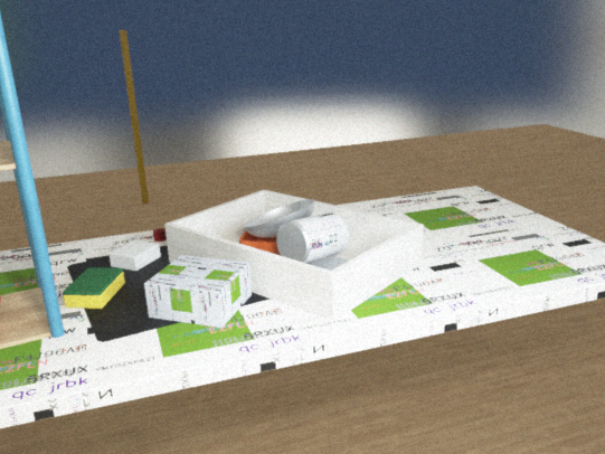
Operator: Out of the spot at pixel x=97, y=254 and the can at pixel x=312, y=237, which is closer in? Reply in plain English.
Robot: When the spot at pixel x=97, y=254 and the can at pixel x=312, y=237 are compared by distance to the camera, the closer is the can at pixel x=312, y=237.
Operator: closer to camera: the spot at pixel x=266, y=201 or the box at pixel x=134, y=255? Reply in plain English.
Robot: Depth-wise, of the spot at pixel x=266, y=201 and the box at pixel x=134, y=255, the nearer is the box at pixel x=134, y=255.
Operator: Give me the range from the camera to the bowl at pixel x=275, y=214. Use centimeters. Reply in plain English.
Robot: The estimated depth of the bowl at pixel x=275, y=214 from the camera is 114.6 centimetres.
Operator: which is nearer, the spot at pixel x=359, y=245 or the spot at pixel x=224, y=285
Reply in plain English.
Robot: Of the spot at pixel x=359, y=245 and the spot at pixel x=224, y=285, the shallower in depth is the spot at pixel x=224, y=285.
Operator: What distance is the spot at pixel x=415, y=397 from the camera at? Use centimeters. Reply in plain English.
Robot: From the viewpoint of this photo, the spot at pixel x=415, y=397 is 215.4 centimetres away.
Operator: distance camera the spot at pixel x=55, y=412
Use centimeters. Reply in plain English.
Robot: The z-distance from the camera to the spot at pixel x=55, y=412 is 74.8 centimetres.
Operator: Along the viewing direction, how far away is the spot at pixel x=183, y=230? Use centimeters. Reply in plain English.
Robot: The depth of the spot at pixel x=183, y=230 is 107.1 centimetres.
